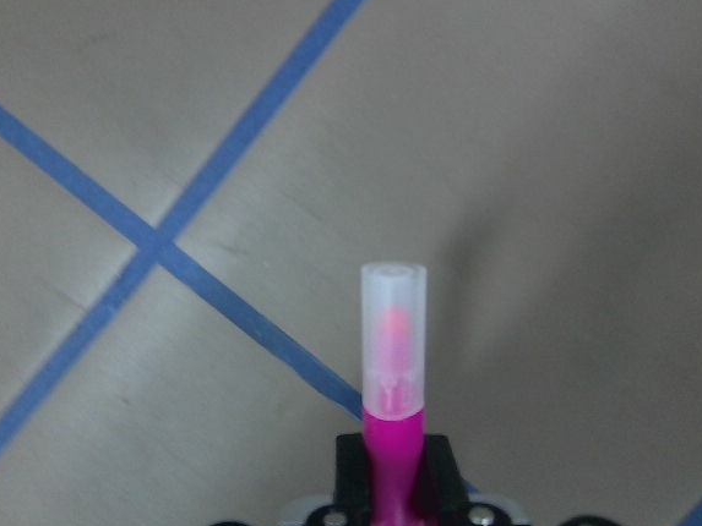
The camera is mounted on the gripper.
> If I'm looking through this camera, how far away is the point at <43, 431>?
That's 240 mm.
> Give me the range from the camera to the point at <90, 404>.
About 238 mm.
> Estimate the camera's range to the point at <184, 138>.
Estimated at 229 mm.
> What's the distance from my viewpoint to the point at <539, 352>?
The depth is 226 mm.
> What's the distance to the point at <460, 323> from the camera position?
227 mm or so.
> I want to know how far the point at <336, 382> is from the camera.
Around 232 mm.
